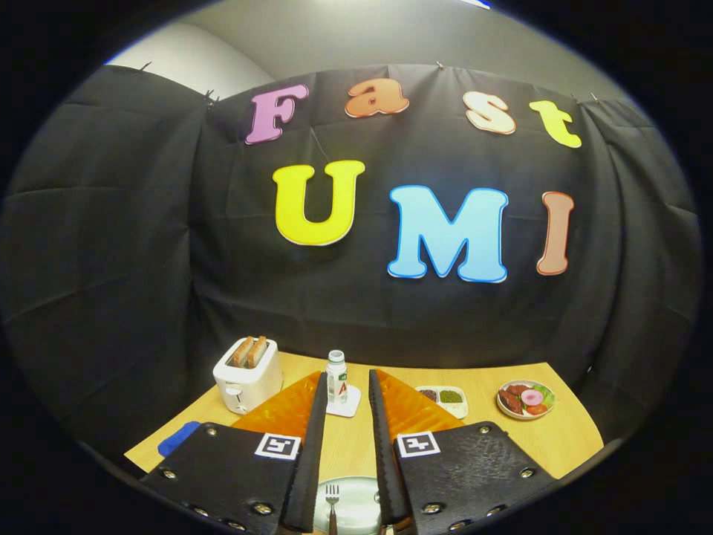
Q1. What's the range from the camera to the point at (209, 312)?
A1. Looks like 32.2 inches.

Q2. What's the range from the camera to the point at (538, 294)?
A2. Looks like 23.8 inches.

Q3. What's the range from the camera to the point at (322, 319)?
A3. Looks like 28.8 inches.

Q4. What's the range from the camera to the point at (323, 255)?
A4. Looks like 27.7 inches.

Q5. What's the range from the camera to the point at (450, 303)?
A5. Looks like 25.9 inches.

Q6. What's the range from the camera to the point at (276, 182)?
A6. Looks like 27.7 inches.

